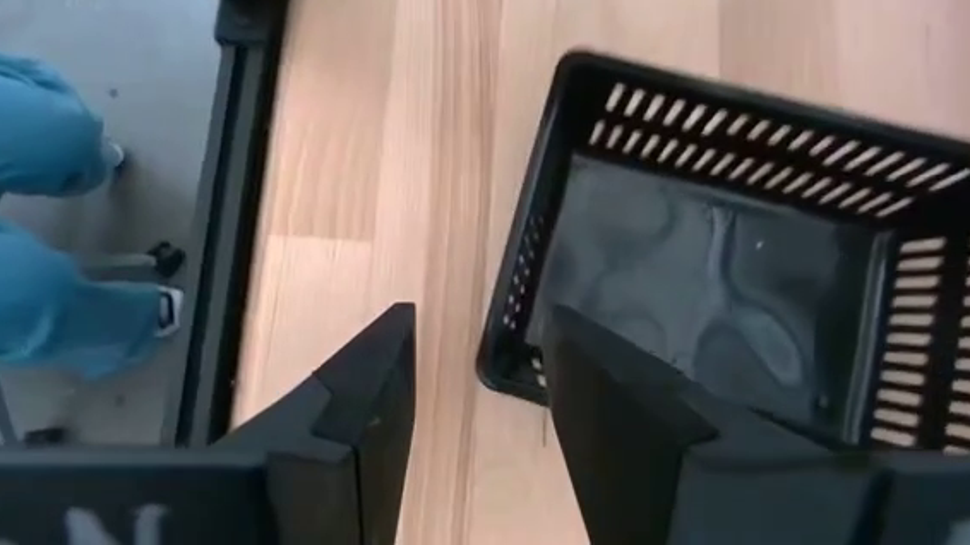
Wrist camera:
- hand move to the black basket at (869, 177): 14.3 centimetres right, then 0.8 centimetres up, then 9.1 centimetres forward
